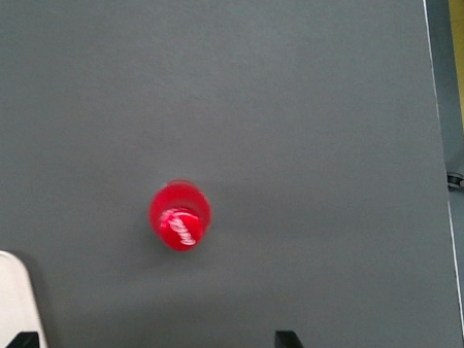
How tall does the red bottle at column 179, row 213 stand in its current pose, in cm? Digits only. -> 18.2
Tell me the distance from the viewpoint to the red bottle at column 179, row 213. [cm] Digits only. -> 25.2
